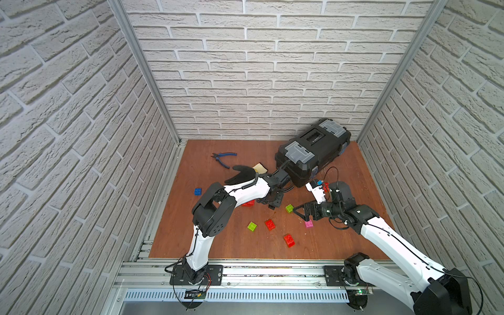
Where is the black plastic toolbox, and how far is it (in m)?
(322, 140), 0.998 m
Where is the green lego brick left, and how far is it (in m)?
(251, 226), 0.868 m
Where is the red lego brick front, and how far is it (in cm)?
(289, 240), 83.2 cm
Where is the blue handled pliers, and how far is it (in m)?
(217, 156), 1.125 m
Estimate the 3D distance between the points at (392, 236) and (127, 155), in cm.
96.9
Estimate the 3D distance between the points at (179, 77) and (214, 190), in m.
0.699
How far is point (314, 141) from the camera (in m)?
0.985
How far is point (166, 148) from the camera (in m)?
1.135
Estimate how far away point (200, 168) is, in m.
1.090
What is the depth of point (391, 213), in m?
0.969
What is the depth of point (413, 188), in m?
0.828
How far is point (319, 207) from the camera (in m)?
0.702
